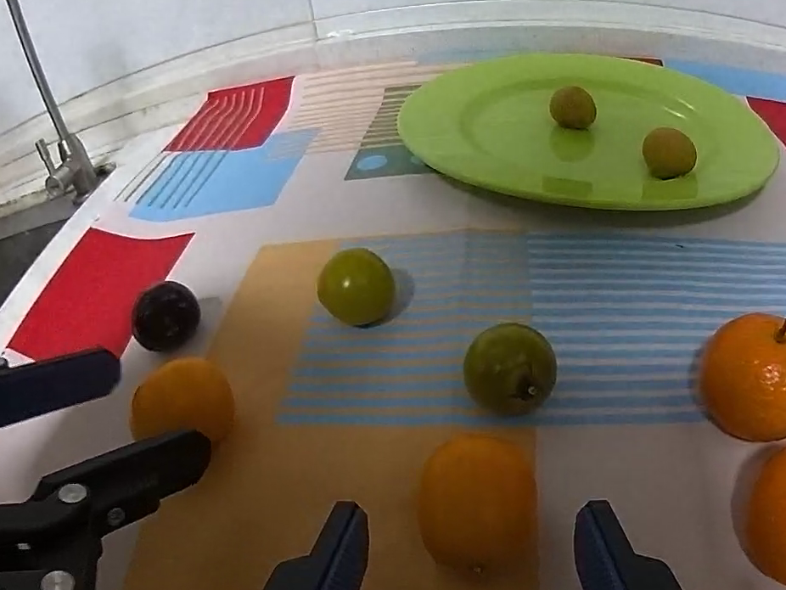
(1) What gripper opening do I need for the whole orange at pixel [480, 495]?
Solution: 2.8 centimetres
(2) Depth of the green plate from the viewer?
Solution: 28.5 centimetres
